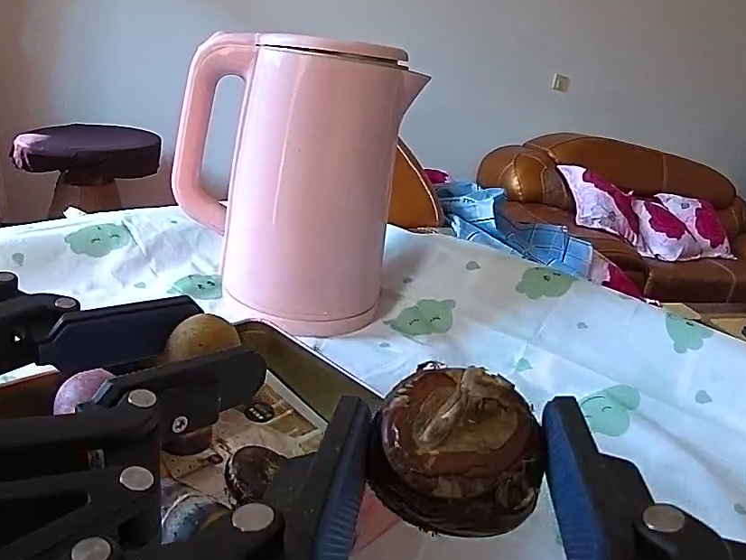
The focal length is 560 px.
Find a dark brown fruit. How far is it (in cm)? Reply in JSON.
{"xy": [458, 455], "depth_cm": 10.5}
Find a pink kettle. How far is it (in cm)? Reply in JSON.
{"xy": [303, 222], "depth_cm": 40.6}
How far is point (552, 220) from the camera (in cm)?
230.8
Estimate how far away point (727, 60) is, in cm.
339.0
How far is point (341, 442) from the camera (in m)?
0.10
